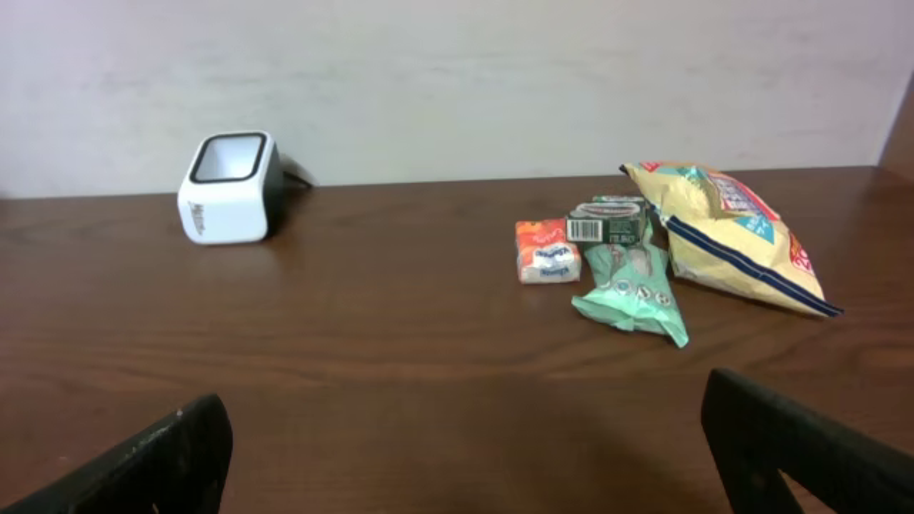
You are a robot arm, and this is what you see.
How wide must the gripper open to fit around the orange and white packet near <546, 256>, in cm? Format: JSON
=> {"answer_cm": 5.1}
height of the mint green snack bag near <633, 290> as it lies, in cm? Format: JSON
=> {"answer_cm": 4.1}
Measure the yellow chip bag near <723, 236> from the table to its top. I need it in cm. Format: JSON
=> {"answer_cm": 7.3}
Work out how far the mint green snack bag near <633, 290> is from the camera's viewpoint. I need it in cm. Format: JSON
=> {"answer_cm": 34.2}
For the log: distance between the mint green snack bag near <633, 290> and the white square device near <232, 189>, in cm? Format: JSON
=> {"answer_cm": 38.3}
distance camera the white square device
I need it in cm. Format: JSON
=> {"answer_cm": 45.9}
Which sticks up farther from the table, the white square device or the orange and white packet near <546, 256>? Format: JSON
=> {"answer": "white square device"}
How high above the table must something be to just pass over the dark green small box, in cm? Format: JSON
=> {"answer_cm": 5.8}
